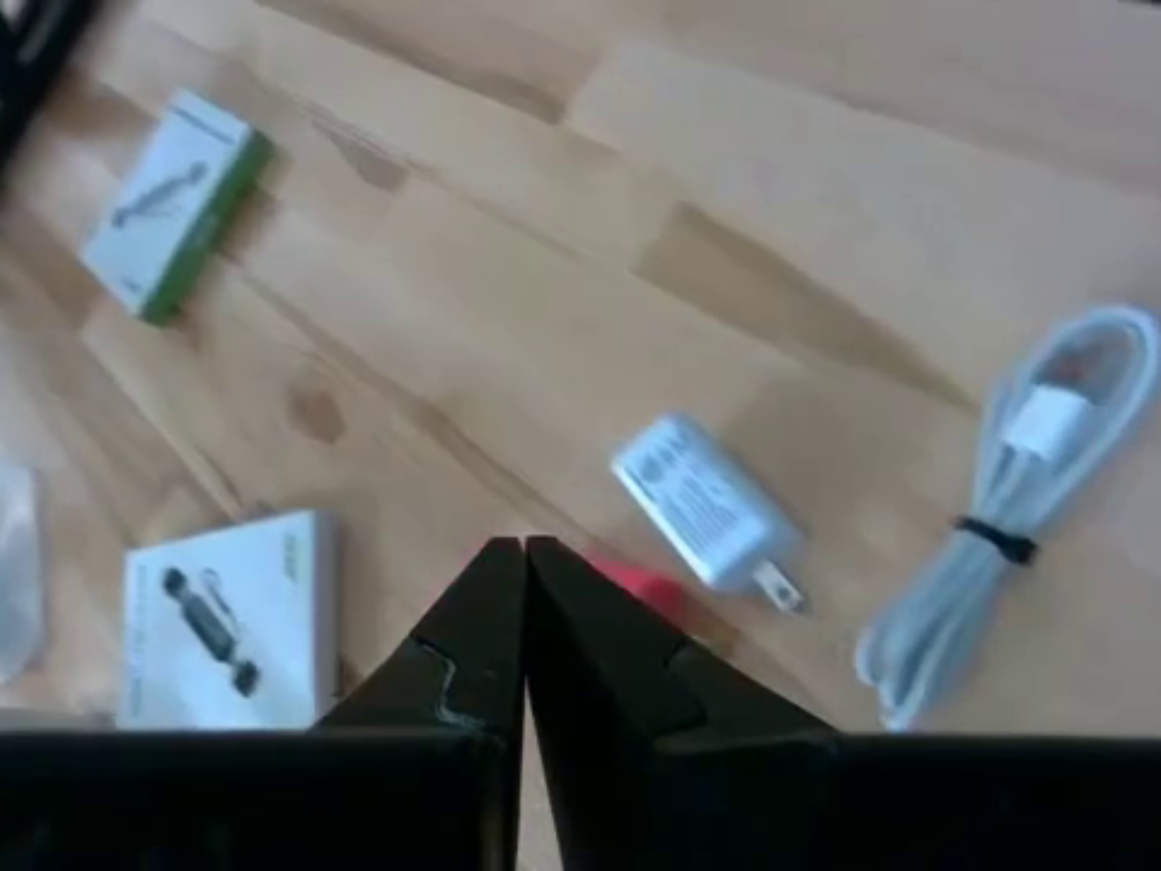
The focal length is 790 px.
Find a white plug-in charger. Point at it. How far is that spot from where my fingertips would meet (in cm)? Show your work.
Where the fingertips would meet: at (537, 579), depth: about 11.0 cm
White plug-in charger: at (714, 511), depth: about 20.8 cm
Ahead = object depth - fingertip depth = 20.8 - 11.0 = 9.8 cm
Right of the fingertips: about 5.6 cm
Down from the fingertips: about -0.1 cm
Distance = sqrt(ahead^2 + right^2 + down^2) = sqrt(9.8^2 + 5.6^2 + (-0.1)^2) = 11.3 cm
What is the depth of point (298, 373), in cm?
35.9
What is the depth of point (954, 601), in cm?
19.5
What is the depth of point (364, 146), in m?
0.372
